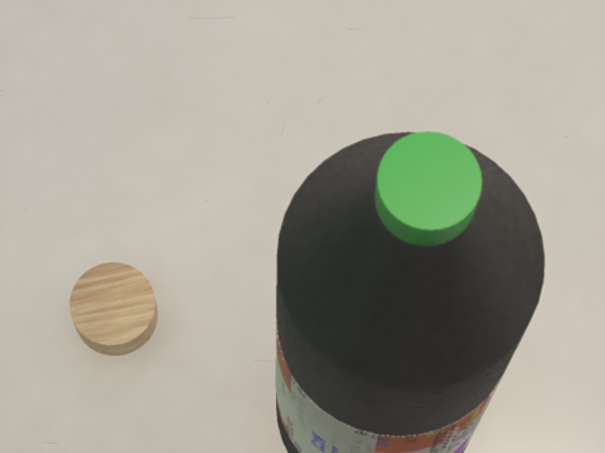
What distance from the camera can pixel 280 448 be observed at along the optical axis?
0.835m

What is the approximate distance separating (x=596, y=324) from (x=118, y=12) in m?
0.267

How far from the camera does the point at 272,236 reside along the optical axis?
34.04 inches

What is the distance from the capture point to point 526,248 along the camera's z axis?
0.605 meters

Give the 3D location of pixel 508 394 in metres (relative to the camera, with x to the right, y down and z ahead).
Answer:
(0.092, 0.075, 0.844)

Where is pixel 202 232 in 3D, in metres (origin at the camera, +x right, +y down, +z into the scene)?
(-0.046, 0.003, 0.865)

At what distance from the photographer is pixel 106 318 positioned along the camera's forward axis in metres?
0.831

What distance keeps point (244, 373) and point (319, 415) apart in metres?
0.154

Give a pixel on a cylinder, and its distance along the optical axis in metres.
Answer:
[113, 309], 0.832 metres

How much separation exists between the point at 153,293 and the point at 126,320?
1.7 centimetres

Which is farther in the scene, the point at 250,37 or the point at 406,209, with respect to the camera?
the point at 250,37

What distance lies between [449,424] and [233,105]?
0.836 ft

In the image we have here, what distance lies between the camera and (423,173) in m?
0.545

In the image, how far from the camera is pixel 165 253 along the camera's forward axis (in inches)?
33.91

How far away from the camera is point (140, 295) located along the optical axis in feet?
2.736

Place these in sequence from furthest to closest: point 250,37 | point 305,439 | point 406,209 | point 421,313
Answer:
point 250,37, point 305,439, point 421,313, point 406,209

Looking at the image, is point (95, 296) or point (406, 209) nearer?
point (406, 209)

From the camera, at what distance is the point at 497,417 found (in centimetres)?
84.1
